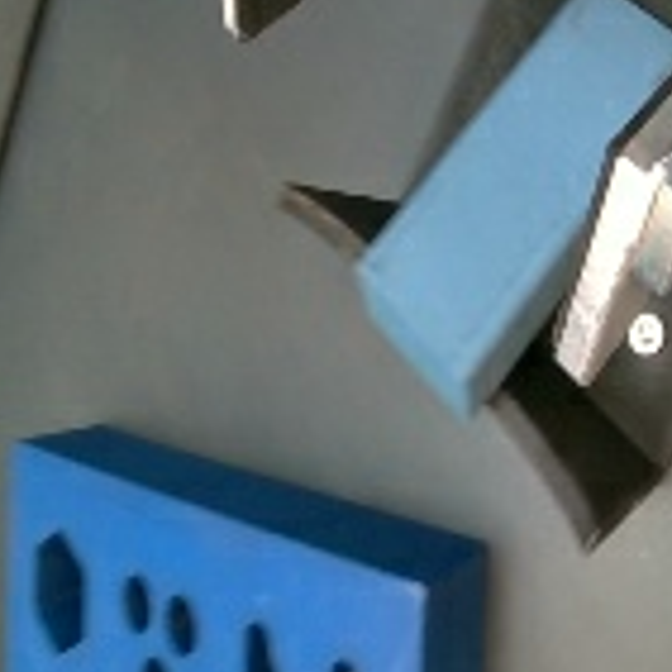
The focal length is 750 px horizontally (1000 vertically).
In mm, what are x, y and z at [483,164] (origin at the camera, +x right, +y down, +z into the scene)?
(41, -36, 206)

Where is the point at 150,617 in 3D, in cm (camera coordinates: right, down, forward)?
(-8.1, 9.2, 33.2)

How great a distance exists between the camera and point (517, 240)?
19.7 cm

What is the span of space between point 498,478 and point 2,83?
33.6cm

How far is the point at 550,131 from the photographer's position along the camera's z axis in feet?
0.676

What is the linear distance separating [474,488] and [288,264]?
0.110 m

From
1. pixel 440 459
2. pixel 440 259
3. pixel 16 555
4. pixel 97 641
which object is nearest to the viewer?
pixel 440 259

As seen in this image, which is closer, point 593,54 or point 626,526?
point 593,54

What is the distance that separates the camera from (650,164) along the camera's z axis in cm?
10.4

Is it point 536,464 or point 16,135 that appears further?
point 16,135

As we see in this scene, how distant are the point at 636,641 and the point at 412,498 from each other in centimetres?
9.0

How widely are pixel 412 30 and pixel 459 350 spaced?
137 mm

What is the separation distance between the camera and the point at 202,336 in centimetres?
36.3

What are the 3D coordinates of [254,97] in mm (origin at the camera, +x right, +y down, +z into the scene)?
(-37, -82, 339)

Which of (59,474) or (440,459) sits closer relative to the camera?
(440,459)

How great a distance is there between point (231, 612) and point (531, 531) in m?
0.114

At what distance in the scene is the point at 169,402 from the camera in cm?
37.9

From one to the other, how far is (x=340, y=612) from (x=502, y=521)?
6.5cm

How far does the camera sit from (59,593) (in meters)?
0.376

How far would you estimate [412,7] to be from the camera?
290 millimetres

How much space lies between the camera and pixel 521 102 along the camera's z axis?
21.1 centimetres

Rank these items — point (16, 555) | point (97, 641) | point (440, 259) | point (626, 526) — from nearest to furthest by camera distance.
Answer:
point (440, 259) < point (626, 526) < point (97, 641) < point (16, 555)

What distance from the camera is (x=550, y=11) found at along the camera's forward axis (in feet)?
0.808
